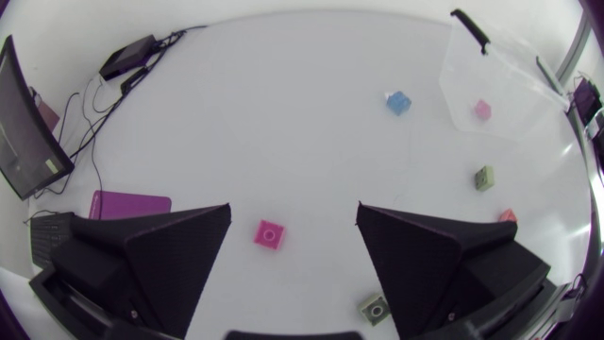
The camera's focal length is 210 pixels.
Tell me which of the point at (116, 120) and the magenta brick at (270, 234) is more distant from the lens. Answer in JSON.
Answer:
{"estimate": "point at (116, 120)"}
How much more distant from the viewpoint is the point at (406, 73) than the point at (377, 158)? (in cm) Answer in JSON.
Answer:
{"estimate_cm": 8.3}
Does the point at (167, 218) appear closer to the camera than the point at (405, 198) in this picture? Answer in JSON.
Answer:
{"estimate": true}
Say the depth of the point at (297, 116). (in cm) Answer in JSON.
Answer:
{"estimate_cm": 34.9}
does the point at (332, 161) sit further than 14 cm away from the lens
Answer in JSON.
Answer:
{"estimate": true}
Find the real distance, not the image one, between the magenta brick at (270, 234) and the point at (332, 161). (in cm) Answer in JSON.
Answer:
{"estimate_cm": 13.6}
